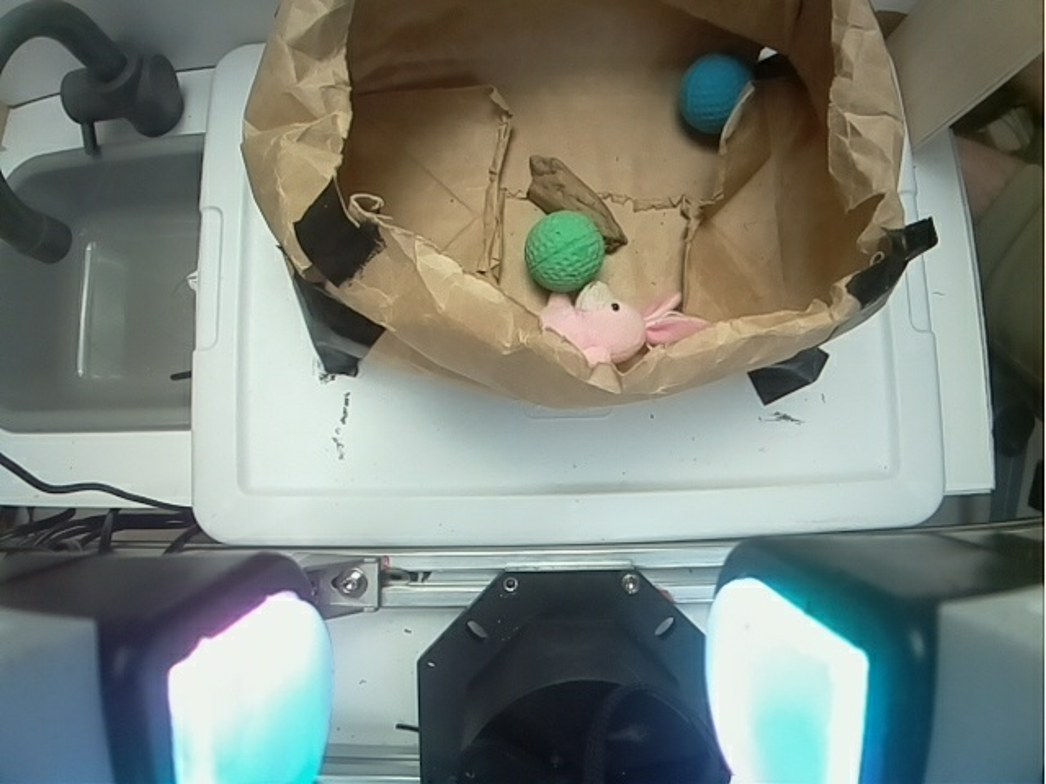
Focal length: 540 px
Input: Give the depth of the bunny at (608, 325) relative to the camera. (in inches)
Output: 10.0 in
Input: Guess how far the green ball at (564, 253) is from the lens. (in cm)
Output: 25.2 cm
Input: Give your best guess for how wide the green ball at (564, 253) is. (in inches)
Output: 1.5 in
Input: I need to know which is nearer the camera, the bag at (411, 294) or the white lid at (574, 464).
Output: The bag
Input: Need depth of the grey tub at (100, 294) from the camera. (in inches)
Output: 14.5 in
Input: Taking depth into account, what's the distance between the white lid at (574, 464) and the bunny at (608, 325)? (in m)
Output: 0.073 m
